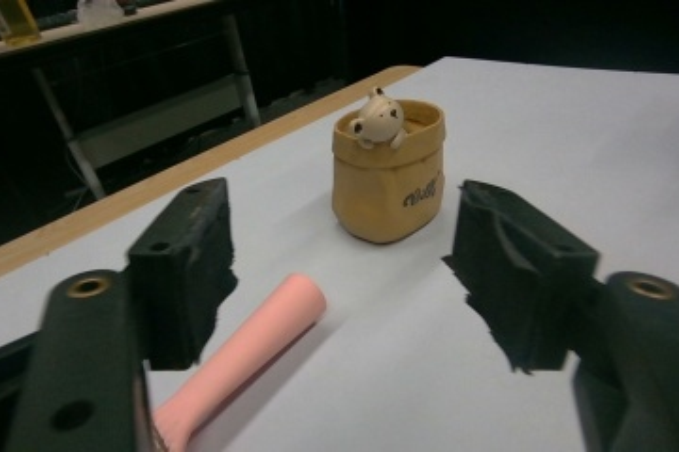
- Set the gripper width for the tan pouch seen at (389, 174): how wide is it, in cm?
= 7.4
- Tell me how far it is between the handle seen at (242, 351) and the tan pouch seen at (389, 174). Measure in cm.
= 13.9
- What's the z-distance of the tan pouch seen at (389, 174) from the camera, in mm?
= 259
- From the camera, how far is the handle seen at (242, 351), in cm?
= 20.1
